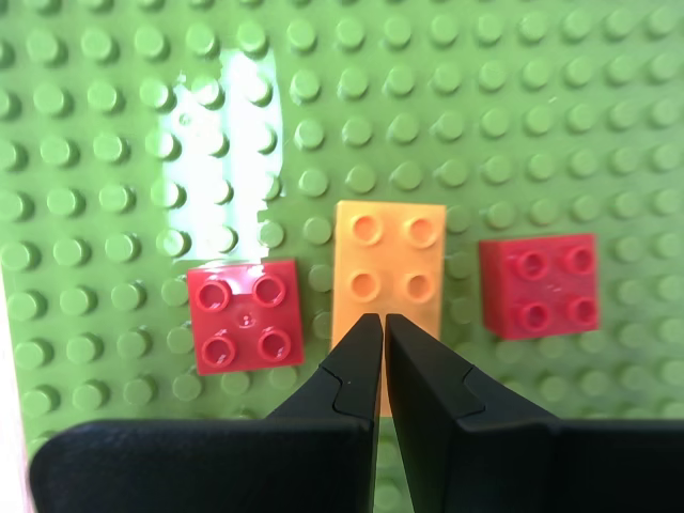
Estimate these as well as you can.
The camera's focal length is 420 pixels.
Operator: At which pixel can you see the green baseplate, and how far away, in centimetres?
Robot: 599,128, 15.5 cm
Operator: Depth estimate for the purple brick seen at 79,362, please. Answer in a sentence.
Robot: I don't see the purple brick anywhere in the frame.
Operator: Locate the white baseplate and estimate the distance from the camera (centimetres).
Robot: I don't see the white baseplate anywhere in the frame.
